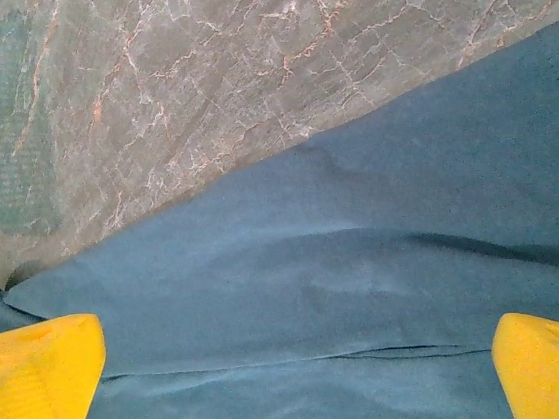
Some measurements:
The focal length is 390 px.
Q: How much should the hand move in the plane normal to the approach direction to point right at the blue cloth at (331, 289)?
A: 1.8 centimetres to the right, then 6.6 centimetres down
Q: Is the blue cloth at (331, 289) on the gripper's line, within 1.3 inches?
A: No
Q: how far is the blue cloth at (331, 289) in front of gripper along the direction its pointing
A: 9.2 centimetres
